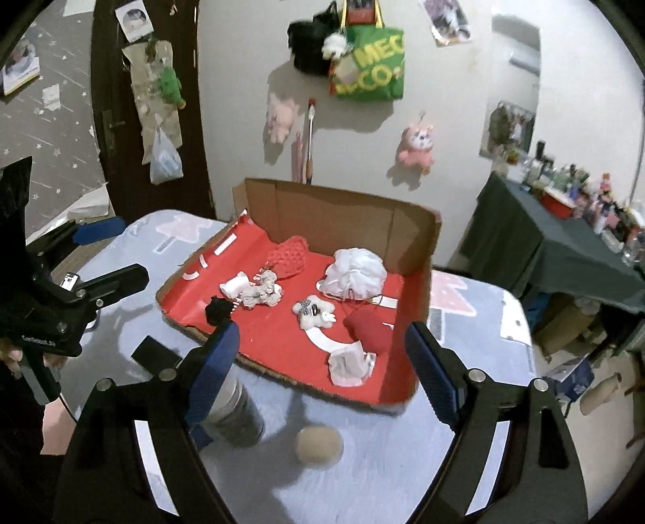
To move the white pouch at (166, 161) farther from the frame's centre, would a left or right pan of the camera help? right
If this photo were cropped to just its left half, would most of the white pouch survive the crop? yes
Pulling the dark green cloth at (516, 244) toward the side edge of the photo it's closest to: left or right? right
